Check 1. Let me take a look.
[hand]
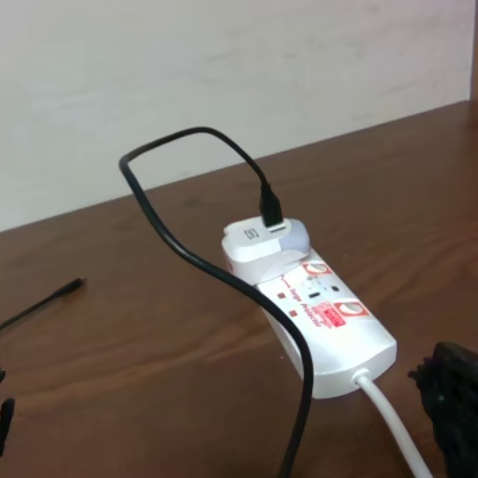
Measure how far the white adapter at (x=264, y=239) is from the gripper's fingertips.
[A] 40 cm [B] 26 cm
B

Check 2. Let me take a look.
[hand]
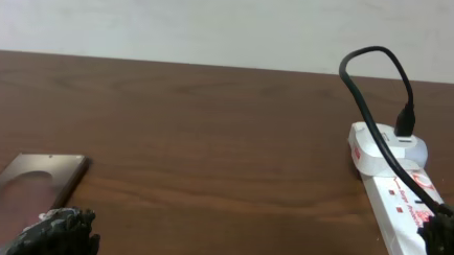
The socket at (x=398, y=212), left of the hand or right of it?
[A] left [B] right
B

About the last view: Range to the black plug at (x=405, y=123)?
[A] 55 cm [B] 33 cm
B

